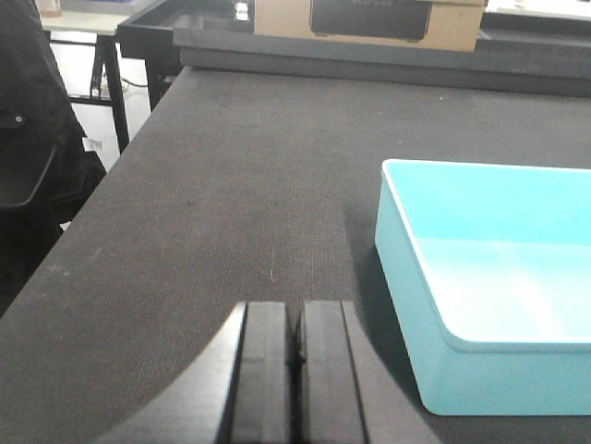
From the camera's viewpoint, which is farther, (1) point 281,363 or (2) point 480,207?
(2) point 480,207

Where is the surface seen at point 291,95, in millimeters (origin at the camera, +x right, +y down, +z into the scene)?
(14, -205, 882)

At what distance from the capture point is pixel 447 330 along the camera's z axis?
0.969 feet

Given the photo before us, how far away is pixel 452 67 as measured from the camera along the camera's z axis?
3.181 feet

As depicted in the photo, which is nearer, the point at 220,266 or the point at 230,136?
the point at 220,266

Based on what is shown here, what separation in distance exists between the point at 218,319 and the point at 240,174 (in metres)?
0.26

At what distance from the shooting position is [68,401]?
0.34 metres

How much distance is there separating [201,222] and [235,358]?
1.485ft

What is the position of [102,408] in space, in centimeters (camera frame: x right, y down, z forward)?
(-13.2, 15.0, 33.8)

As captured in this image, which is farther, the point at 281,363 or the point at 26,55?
the point at 26,55

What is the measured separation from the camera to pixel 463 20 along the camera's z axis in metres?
0.97

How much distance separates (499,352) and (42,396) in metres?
0.33

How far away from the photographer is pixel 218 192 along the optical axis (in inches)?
23.15

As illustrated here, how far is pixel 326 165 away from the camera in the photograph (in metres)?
0.67

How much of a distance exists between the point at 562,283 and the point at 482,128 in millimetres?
401

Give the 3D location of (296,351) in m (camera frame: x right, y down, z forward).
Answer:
(0.003, 0.031, 0.095)

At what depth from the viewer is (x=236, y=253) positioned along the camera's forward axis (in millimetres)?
489

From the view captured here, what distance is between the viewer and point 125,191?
583 millimetres

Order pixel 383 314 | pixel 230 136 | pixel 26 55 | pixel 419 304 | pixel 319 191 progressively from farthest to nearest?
pixel 26 55 → pixel 230 136 → pixel 319 191 → pixel 383 314 → pixel 419 304

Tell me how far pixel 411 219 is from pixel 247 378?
0.46 meters

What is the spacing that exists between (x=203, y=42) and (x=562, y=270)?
0.77 m

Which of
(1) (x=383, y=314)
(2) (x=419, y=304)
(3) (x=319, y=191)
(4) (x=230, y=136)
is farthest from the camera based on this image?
(4) (x=230, y=136)

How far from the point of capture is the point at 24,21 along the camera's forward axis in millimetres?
845
